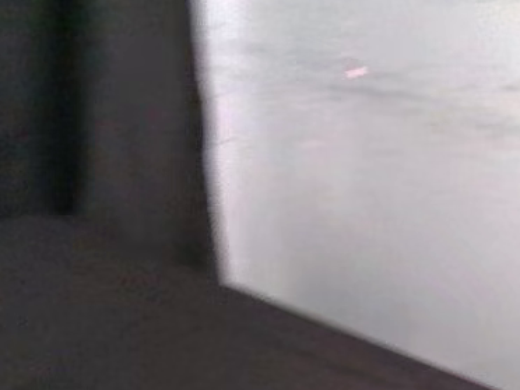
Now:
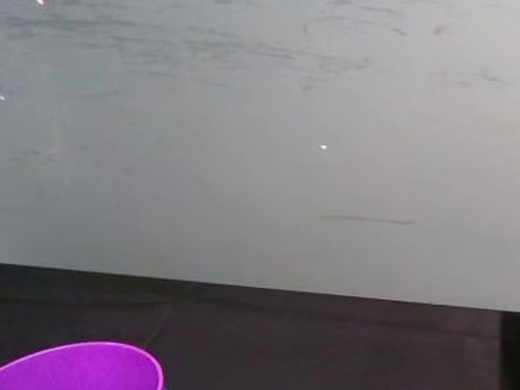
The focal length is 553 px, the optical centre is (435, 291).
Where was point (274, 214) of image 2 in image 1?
[511, 284]
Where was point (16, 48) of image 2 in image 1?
[332, 108]
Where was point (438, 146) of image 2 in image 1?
out of view
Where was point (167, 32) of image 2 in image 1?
[454, 110]
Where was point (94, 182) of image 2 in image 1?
[364, 223]
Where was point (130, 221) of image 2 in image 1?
[384, 261]
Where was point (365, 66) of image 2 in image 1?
out of view
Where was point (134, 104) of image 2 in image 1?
[412, 165]
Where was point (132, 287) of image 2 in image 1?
[383, 359]
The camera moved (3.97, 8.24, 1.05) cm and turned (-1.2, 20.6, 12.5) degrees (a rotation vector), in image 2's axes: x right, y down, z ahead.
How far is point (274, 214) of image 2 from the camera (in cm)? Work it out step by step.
In image 1: (511, 284)
Lens distortion: small
Without the rotation = (511, 284) rotated by (1.2, -20.6, -12.5) degrees = (306, 278)
Parallax in y = 278 - 214 = 64 px
Pixels from centre = 278 - 291 = -13 px
Depth = (focal length * move down - pixels from centre * move ahead) / parallax = (553 * 8.24 - (-13) * 1.05) / 64 = (4556.72 - (-13.65)) / 64 = 4570.37 / 64 = 71.4 cm
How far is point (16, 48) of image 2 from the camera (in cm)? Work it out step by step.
In image 1: (332, 108)
Lens distortion: too large to triangulate
Estimated depth: about 63.8 cm
